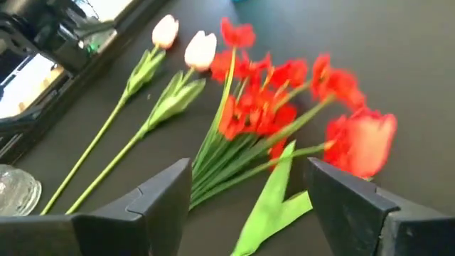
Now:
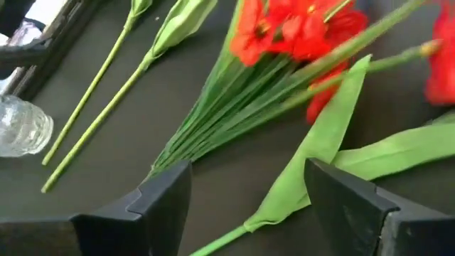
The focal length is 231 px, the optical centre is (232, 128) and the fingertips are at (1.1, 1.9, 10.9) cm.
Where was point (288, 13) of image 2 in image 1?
[253, 106]
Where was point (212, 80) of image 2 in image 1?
[205, 149]
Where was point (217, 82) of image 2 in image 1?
[208, 150]
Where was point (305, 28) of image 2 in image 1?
[262, 117]
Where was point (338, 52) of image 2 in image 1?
[281, 133]
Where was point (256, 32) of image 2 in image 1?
[234, 117]
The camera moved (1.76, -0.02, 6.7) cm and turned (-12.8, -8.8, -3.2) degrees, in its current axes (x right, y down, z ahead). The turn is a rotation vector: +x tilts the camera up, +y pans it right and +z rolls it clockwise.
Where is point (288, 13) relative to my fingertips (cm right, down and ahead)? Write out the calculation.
Match in image 1: (253, 106)
Lens distortion: small
With the camera's turn undone = (253, 106) rotated by (12.8, 8.8, 3.2) degrees = (294, 53)
Shift in y = 53 − 13 = 40 px
Pixels from centre = 53 − 128 = -75 px
Depth = (focal length × move down − pixels from centre × move ahead) ÷ shift = (231 × (-0.02) − (-75) × 6.7) ÷ 40 = (-4.62 − (-502.5)) ÷ 40 = 497.88 ÷ 40 = 12.4 cm
Right of the camera = (x − centre x) × depth ÷ focal length = (288 − 232) × 12.4 ÷ 231 = 3.0 cm
Down from the camera = (y − centre y) × depth ÷ focal length = (13 − 128) × 12.4 ÷ 231 = -6.2 cm
From the fingertips = (right, down, depth) − fingertips = (3.0, -6.2, 12.4) − (1.1, 1.9, 10.9) = (1.9, -8.1, 1.5) cm
Between the fingers? no
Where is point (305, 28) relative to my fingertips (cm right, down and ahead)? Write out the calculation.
Match in image 1: (262, 117)
Lens distortion: small
With the camera's turn undone = (262, 117) rotated by (12.8, 8.8, 3.2) degrees = (303, 65)
Shift in y = 65 − 28 = 37 px
Pixels from centre = 65 − 128 = -63 px
Depth = (focal length × move down − pixels from centre × move ahead) ÷ shift = (231 × (-0.02) − (-63) × 6.7) ÷ 37 = (-4.62 − (-422.1)) ÷ 37 = 417.48 ÷ 37 = 11.3 cm
Right of the camera = (x − centre x) × depth ÷ focal length = (305 − 232) × 11.3 ÷ 231 = 3.6 cm
Down from the camera = (y − centre y) × depth ÷ focal length = (28 − 128) × 11.3 ÷ 231 = -4.9 cm
From the fingertips = (right, down, depth) − fingertips = (3.6, -4.9, 11.3) − (1.1, 1.9, 10.9) = (2.5, -6.8, 0.4) cm
Between the fingers? no
